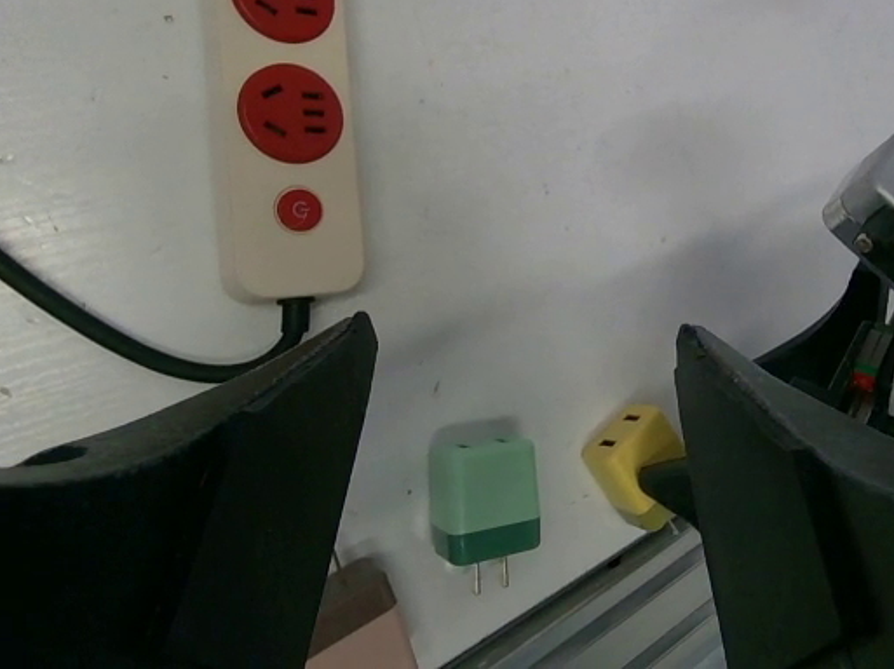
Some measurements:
Suppose the robot is aiming for the round red button at (298, 206) but is positioned above the yellow plug by mistake. To fix this, should it move right or left? Return JSON.
Answer:
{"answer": "left"}
If you read the image row by row starting at the top edge, which of the round red button at (298, 206) or the yellow plug comes up first? Return JSON.
Answer:
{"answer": "the round red button"}
Suppose the yellow plug gets nudged to the left in the picture; would it end up more centred? Return JSON.
Answer:
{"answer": "yes"}
Camera's-eye view: which sideways move, right or left, would risk hitting the power strip? Return JSON.
Answer:
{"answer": "left"}
Which way, right or left, should the power strip be pushed, as seen from the camera, to bring it to the middle of the picture? Return JSON.
Answer:
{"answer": "right"}
